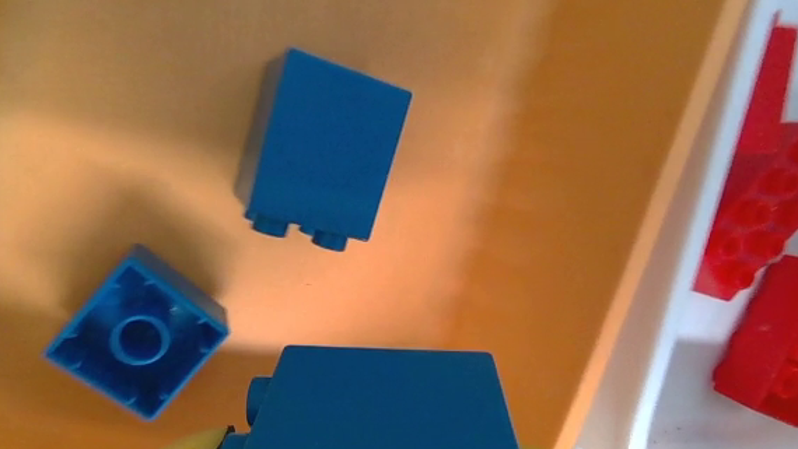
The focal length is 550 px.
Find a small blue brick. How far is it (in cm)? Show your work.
Pixel: (147, 329)
Edges: (92, 297), (188, 378)
Apparent span = √((188 - 92)² + (378 - 297)²) = 126 px
Physical span ≈ 3.1 cm
Depth = focal length · physical span / apparent span = 550 · 3.1 / 126 = 13.5 cm
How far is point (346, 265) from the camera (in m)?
0.173
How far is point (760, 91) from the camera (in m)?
0.168
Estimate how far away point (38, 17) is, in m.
0.131
